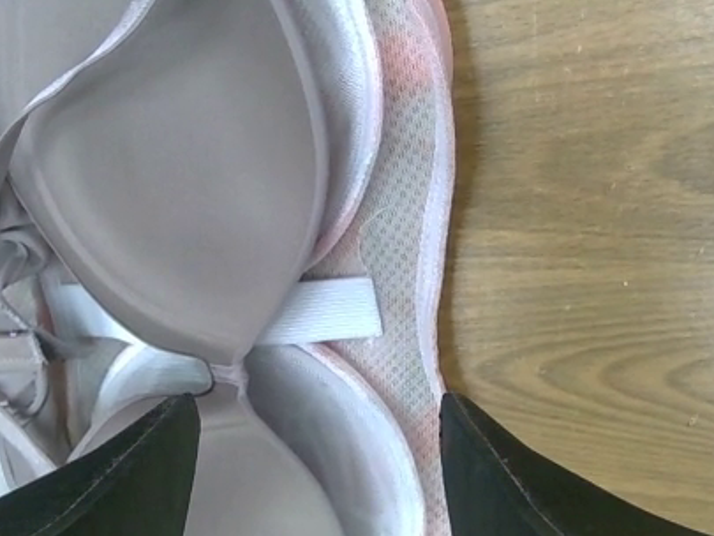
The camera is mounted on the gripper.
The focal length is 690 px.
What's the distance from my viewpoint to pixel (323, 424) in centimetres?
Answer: ~24.8 cm
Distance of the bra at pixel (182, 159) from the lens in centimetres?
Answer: ~22.3 cm
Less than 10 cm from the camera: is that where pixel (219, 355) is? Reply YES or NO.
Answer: NO
